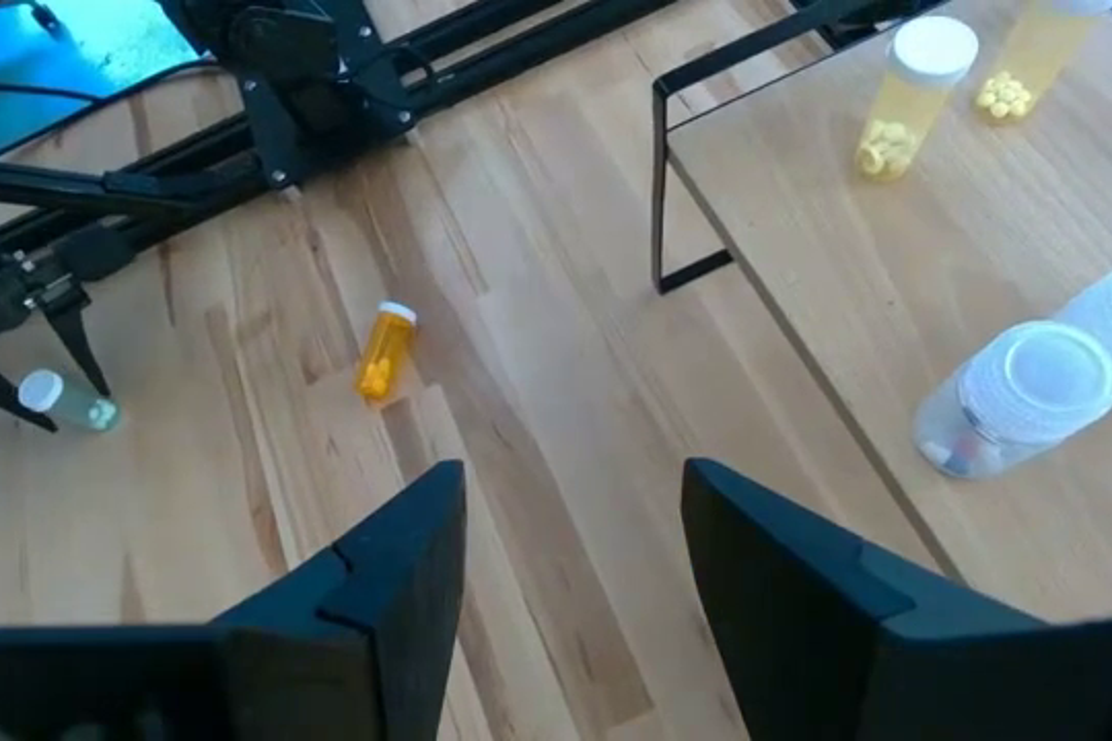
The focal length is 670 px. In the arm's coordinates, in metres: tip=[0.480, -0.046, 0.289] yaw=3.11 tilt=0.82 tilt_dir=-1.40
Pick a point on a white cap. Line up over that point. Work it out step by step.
White cap: at (935, 44)
Going straight down, the gripper lands at: (648, 624)
Error right in the image ≈ 0.119 m
Error up in the image ≈ 0.172 m
Image right, in the arm's axes = (cos(yaw), sin(yaw)) = (cos(3.11), sin(3.11)) = (-1.000, 0.032)
Image up, in the arm's axes = (-sin(yaw), cos(yaw)) = (-0.032, -1.000)
Move = error right × image right + error up × image up = 0.119 × (-1.000, 0.032) + 0.172 × (-0.032, -1.000) = (-0.125, -0.168) m
Goal = tip + move = (0.480, -0.046) + (-0.125, -0.168) = (0.355, -0.214) m
Distance to move = √((-0.125)² + (-0.168)²) = 0.209 m
Lined up before moving (within 0.02 m)? 0.209 ≥ 0.02, so no
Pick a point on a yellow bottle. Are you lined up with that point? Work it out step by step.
Yellow bottle: at (396, 318)
Going straight down, the gripper lands at: (648, 624)
Error right in the image ≈ -0.151 m
Error up in the image ≈ 0.191 m
Image right, in the arm's axes = (cos(yaw), sin(yaw)) = (cos(3.11), sin(3.11)) = (-1.000, 0.032)
Image up, in the arm's axes = (-sin(yaw), cos(yaw)) = (-0.032, -1.000)
Move = error right × image right + error up × image up = -0.151 × (-1.000, 0.032) + 0.191 × (-0.032, -1.000) = (0.145, -0.196) m
Goal = tip + move = (0.480, -0.046) + (0.145, -0.196) = (0.625, -0.242) m
Distance to move = √(0.145² + (-0.196)²) = 0.244 m
Lined up (within 0.02 m)? 0.244 ≥ 0.02, so no
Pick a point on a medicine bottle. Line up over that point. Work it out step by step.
Medicine bottle: at (1036, 40)
Going straight down, the gripper lands at: (648, 624)
Error right in the image ≈ 0.165 m
Error up in the image ≈ 0.190 m
Image right, in the arm's axes = (cos(yaw), sin(yaw)) = (cos(3.11), sin(3.11)) = (-1.000, 0.032)
Image up, in the arm's axes = (-sin(yaw), cos(yaw)) = (-0.032, -1.000)
Move = error right × image right + error up × image up = 0.165 × (-1.000, 0.032) + 0.190 × (-0.032, -1.000) = (-0.171, -0.185) m
Goal = tip + move = (0.480, -0.046) + (-0.171, -0.185) = (0.309, -0.231) m
Distance to move = √((-0.171)² + (-0.185)²) = 0.252 m
Lined up before moving (within 0.02 m)? 0.252 ≥ 0.02, so no
